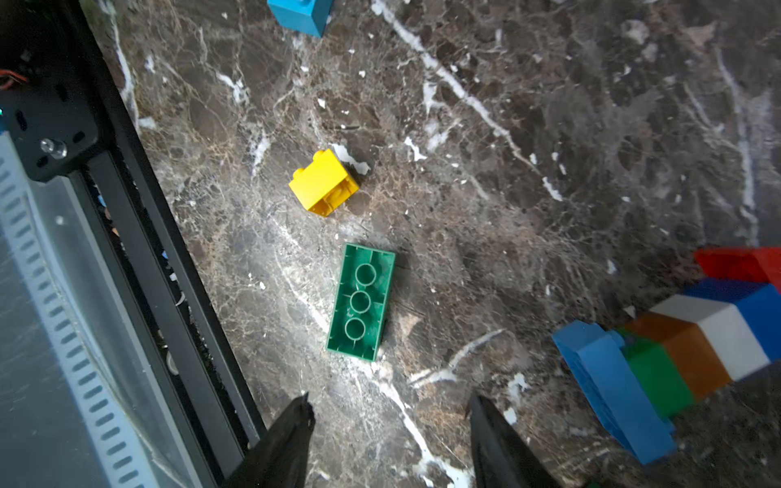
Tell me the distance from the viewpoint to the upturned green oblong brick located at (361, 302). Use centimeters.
That's 17.2 cm.

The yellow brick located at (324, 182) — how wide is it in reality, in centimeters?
Something like 3.2 cm.

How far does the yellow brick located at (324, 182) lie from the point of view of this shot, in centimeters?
It's about 16.0 cm away.

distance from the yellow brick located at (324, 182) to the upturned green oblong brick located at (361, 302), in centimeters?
~7.1 cm

